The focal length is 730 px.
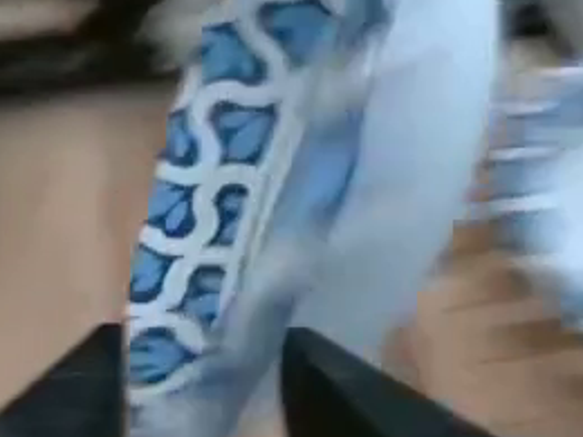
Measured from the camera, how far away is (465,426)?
76 mm

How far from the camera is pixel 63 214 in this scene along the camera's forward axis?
0.53 meters

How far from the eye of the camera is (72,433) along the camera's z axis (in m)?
0.07

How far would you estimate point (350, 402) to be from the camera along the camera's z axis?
0.08 meters

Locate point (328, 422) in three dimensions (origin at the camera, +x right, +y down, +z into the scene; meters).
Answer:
(0.004, 0.024, 0.086)

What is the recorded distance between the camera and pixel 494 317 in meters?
0.40

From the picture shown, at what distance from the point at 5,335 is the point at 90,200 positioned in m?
0.12

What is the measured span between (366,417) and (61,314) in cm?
44.4

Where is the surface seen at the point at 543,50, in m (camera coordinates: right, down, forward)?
(0.198, -0.136, 0.644)

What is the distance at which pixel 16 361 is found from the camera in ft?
1.52

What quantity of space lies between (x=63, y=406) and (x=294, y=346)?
0.04m

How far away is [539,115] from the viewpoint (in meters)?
0.40

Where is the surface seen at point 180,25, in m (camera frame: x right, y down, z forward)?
(-0.096, -0.165, 0.619)

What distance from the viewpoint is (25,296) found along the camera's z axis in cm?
49.0

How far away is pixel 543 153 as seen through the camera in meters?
0.39
